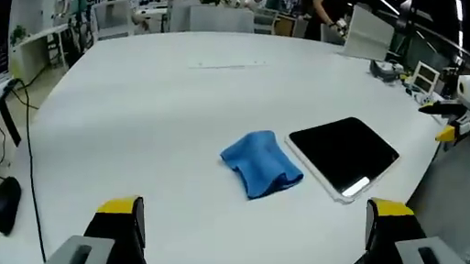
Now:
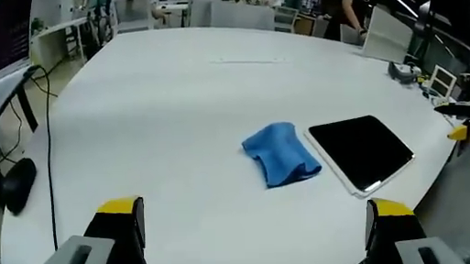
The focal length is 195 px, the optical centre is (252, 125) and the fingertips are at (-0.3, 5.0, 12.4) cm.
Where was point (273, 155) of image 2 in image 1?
[252, 166]
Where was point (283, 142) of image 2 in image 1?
[263, 151]
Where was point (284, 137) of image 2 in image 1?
[264, 145]
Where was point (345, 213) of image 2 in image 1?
[330, 220]
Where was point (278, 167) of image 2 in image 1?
[259, 177]
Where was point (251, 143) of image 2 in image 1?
[230, 153]
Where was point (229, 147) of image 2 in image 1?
[209, 158]
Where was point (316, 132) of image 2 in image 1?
[297, 138]
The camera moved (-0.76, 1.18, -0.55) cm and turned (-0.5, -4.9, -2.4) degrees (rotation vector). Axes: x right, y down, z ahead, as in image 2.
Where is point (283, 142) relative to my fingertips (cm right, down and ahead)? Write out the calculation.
In image 1: (263, 151)
Lens distortion: small
Without the rotation = (263, 151) rotated by (0.5, 4.9, 2.4) degrees = (279, 150)
Shift in y = 150 - 142 = 8 px, too small to triangulate
Estimated depth ≈ 29.0 cm
Right of the camera = (x - centre x) * depth / focal length = (283 - 252) * 29.0 / 195 = 4.6 cm
Down from the camera = (y - centre y) * depth / focal length = (142 - 125) * 29.0 / 195 = 2.5 cm
From the fingertips = (right, down, depth) - fingertips = (4.6, 2.5, 29.0) - (-0.3, 5.0, 12.4) = (4.9, -2.5, 16.6) cm
Would closing now pinch that exact spot? no
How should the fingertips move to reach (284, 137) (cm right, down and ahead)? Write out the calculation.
In image 1: (264, 145)
Lens distortion: small
Without the rotation = (264, 145) rotated by (0.5, 4.9, 2.4) degrees = (280, 144)
Shift in y = 144 - 137 = 7 px, too small to triangulate
Estimated depth ≈ 29.7 cm
Right of the camera = (x - centre x) * depth / focal length = (284 - 252) * 29.7 / 195 = 4.9 cm
Down from the camera = (y - centre y) * depth / focal length = (137 - 125) * 29.7 / 195 = 1.8 cm
From the fingertips = (right, down, depth) - fingertips = (4.9, 1.8, 29.7) - (-0.3, 5.0, 12.4) = (5.2, -3.2, 17.3) cm
Would closing now pinch that exact spot? no
